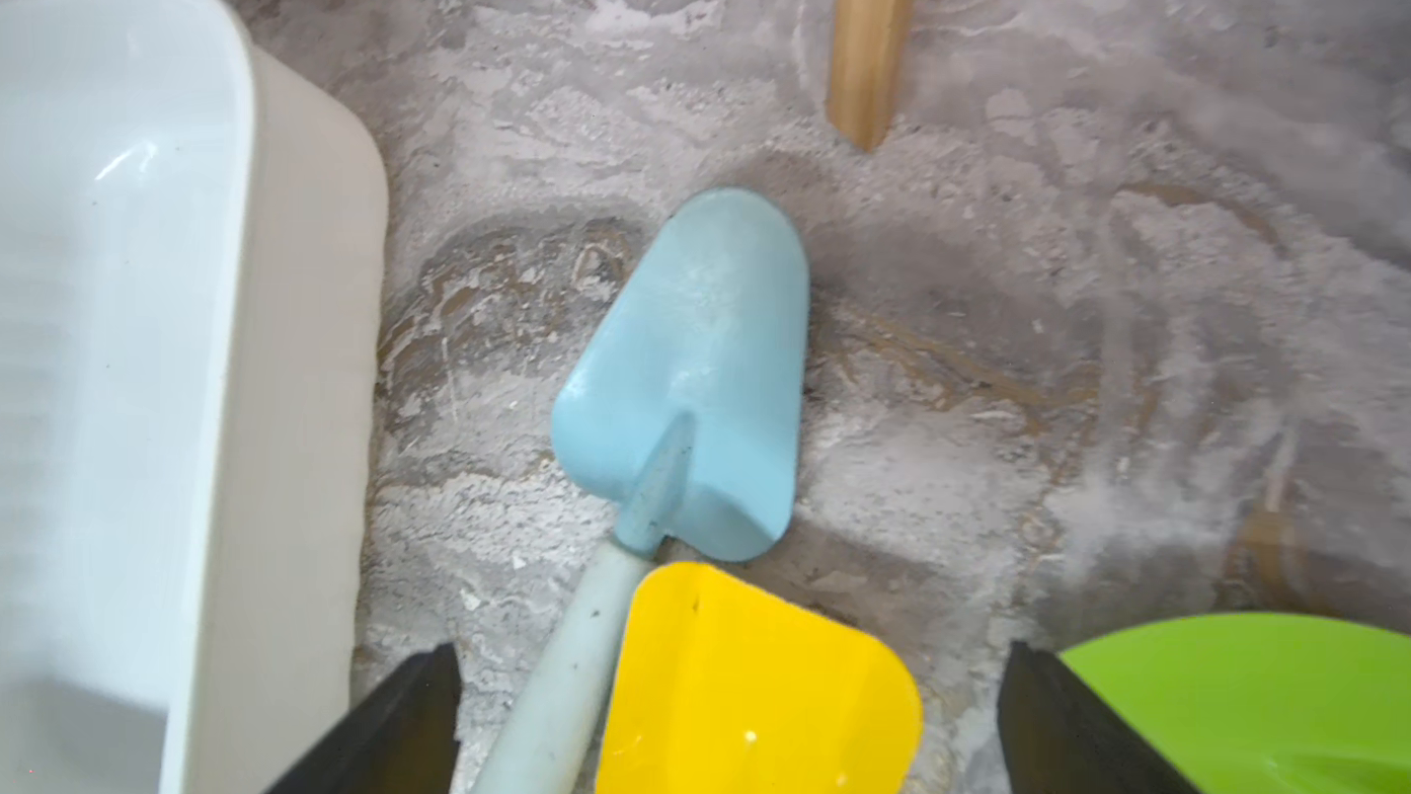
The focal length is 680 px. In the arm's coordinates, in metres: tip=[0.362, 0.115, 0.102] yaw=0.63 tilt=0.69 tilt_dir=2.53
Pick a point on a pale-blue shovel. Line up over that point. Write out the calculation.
Pale-blue shovel: pixel (696, 376)
Where the gripper would land: (830, 565)
Offset right in the picture: about -0.035 m
Offset up in the picture: about 0.048 m
Picture right, in the arm's axes = (cos(yaw), sin(yaw)) = (cos(0.63), sin(0.63)) = (0.808, 0.589)
Picture up, in the arm's axes = (-sin(yaw), cos(yaw)) = (-0.589, 0.808)
Move = offset right * picture right + offset up * picture up = -0.035 * (0.808, 0.589) + 0.048 * (-0.589, 0.808) = (-0.057, 0.018) m
Goal = tip + move = (0.362, 0.115) + (-0.057, 0.018) = (0.305, 0.133) m
Length of the move = sqrt((-0.057)^2 + 0.018^2) = 0.060 m
Already lined up (within 0.02 m)? 0.060 >= 0.02, so no
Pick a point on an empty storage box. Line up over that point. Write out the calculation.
Empty storage box: pixel (317, 353)
Where the gripper would land: (830, 565)
Offset right in the picture: about -0.134 m
Offset up in the picture: about 0.053 m
Picture right, in the arm's axes = (cos(yaw), sin(yaw)) = (cos(0.63), sin(0.63)) = (0.808, 0.589)
Picture up, in the arm's axes = (-sin(yaw), cos(yaw)) = (-0.589, 0.808)
Move = offset right * picture right + offset up * picture up = -0.134 * (0.808, 0.589) + 0.053 * (-0.589, 0.808) = (-0.139, -0.036) m
Goal = tip + move = (0.362, 0.115) + (-0.139, -0.036) = (0.223, 0.079) m
Length of the move = sqrt((-0.139)^2 + (-0.036)^2) = 0.144 m
Already lined up (within 0.02 m)? 0.144 >= 0.02, so no
